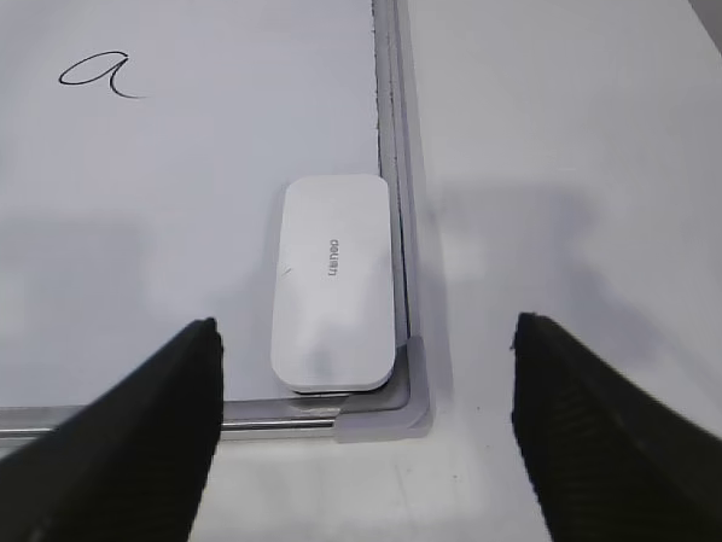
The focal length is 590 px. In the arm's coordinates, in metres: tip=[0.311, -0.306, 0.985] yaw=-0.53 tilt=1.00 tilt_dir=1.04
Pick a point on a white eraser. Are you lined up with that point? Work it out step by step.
White eraser: pixel (333, 279)
Where the gripper would land if it went straight down: (359, 501)
Gap right in the image ≈ -0.013 m
Gap up in the image ≈ 0.103 m
Image right, in the arm's axes = (cos(yaw), sin(yaw)) = (cos(-0.53), sin(-0.53)) = (0.863, -0.506)
Image up, in the arm's axes = (-sin(yaw), cos(yaw)) = (0.506, 0.863)
Move = gap right * image right + gap up * image up = -0.013 * (0.863, -0.506) + 0.103 * (0.506, 0.863) = (0.041, 0.095) m
Target = tip + move = (0.311, -0.306) + (0.041, 0.095) = (0.352, -0.211) m
Length of the move = sqrt(0.041^2 + 0.095^2) = 0.103 m
Lined up (within 0.02 m)? 0.103 >= 0.02, so no
